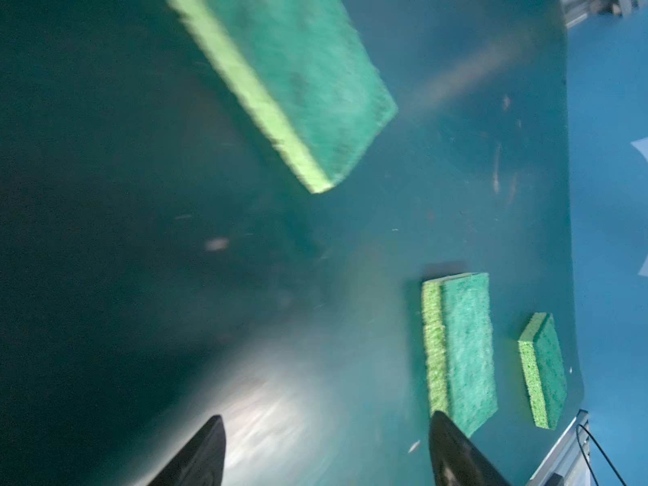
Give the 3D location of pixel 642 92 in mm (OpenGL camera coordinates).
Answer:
(538, 236, -481)

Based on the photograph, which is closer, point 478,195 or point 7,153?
point 7,153

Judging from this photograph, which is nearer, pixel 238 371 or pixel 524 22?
pixel 238 371

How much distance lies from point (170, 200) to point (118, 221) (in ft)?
0.06

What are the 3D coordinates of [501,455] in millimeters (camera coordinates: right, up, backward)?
(189, -210, -266)

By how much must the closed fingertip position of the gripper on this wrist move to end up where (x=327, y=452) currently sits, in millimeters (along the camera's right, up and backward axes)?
(2, -48, -52)

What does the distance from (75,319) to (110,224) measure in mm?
31

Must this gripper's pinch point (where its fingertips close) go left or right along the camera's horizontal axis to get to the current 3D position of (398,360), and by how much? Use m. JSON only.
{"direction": "right", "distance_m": 0.052}

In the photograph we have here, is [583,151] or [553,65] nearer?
[553,65]

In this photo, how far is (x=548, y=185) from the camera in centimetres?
42.1

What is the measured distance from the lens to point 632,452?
444 mm

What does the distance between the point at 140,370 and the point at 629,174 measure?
0.73 m

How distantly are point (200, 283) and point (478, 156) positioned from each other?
28.2 cm

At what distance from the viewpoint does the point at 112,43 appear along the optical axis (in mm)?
106

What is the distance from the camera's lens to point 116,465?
89 millimetres

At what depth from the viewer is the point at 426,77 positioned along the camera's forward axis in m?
0.23

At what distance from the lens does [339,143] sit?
140 mm

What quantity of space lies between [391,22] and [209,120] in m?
0.16

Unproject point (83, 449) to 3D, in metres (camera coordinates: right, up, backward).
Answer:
(-0.080, -0.064, -0.085)

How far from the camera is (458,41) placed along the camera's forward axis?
268 millimetres

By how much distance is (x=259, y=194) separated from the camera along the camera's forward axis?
133 mm

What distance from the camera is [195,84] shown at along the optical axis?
121 millimetres

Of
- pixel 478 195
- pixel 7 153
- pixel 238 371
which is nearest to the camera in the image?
pixel 7 153

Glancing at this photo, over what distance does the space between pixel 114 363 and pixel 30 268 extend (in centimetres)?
3.7

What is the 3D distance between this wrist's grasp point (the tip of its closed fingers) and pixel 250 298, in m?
0.06

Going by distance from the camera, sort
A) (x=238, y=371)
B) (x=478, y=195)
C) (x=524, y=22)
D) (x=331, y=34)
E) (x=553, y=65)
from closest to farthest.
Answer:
(x=238, y=371) → (x=331, y=34) → (x=478, y=195) → (x=524, y=22) → (x=553, y=65)

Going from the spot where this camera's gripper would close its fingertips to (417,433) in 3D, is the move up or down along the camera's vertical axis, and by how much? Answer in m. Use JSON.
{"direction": "down", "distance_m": 0.072}
